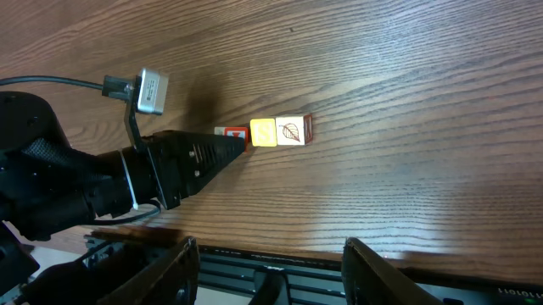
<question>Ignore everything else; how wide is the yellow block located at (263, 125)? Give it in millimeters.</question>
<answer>approx. 27 millimeters</answer>
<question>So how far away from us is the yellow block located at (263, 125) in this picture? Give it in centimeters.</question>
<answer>approx. 29.6 centimeters</answer>
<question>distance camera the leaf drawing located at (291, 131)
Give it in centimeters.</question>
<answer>approx. 28.4 centimeters</answer>
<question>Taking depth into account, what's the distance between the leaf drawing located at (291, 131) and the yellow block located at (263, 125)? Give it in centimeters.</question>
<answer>approx. 3.2 centimeters</answer>
